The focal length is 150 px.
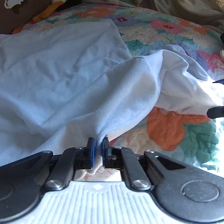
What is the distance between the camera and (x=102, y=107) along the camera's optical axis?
16.5 cm

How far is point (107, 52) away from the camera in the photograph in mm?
355

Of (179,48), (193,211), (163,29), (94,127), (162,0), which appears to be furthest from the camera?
(162,0)

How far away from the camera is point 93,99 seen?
0.648ft

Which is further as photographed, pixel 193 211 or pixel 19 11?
pixel 19 11

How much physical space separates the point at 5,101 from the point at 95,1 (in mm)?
744

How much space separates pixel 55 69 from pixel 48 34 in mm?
235

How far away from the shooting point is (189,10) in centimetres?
60.8

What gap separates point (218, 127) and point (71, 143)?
0.787 ft

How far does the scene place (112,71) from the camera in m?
0.196

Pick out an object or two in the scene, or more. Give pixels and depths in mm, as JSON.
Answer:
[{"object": "brown cushion", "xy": [2, 10], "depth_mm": 382}, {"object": "floral bedspread", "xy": [174, 127], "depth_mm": 225}, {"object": "pale blue-white garment", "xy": [55, 73], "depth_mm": 310}]

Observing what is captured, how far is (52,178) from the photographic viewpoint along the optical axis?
0.207 ft

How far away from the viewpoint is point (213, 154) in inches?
7.34

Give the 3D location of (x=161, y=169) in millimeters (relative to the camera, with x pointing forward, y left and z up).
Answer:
(73, -28, -31)

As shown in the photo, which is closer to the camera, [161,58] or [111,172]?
[111,172]

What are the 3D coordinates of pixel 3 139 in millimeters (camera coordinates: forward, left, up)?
(209, 191, -51)

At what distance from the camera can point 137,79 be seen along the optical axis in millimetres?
176

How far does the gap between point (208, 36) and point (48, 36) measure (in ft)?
2.145
